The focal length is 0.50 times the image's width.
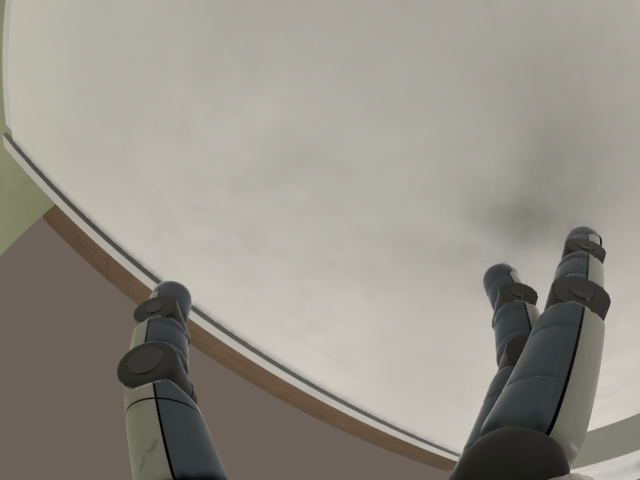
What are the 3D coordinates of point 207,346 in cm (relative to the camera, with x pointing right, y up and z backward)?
(-103.7, -98.1, -270.1)

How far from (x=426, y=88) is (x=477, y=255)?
0.086m

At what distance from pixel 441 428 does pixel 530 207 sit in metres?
0.303

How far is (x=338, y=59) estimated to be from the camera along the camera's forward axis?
0.357ft

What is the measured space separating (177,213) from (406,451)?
4263mm

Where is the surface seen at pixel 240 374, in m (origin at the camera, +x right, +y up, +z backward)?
(-0.792, -1.339, -2.915)

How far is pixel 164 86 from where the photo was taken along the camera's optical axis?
137mm

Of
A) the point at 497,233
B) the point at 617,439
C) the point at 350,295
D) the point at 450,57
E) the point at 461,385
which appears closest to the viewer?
the point at 450,57

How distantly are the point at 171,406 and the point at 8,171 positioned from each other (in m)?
1.688

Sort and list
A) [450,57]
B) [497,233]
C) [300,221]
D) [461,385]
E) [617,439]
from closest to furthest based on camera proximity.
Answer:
[450,57]
[497,233]
[300,221]
[461,385]
[617,439]

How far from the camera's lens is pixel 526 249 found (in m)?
0.134

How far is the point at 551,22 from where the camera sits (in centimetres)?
7.2

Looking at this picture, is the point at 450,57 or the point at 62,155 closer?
the point at 450,57

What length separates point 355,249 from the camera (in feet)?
0.555

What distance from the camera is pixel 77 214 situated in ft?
0.790

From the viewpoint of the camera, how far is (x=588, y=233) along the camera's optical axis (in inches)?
3.56

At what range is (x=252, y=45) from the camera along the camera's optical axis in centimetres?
11.3

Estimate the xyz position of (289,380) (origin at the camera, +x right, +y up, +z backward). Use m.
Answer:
(-0.032, -0.145, -0.307)

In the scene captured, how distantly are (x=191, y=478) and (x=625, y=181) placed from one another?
0.186m

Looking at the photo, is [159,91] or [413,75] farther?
[159,91]

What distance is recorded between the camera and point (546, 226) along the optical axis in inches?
4.84

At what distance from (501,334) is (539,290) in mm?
84

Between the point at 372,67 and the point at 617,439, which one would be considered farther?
the point at 617,439
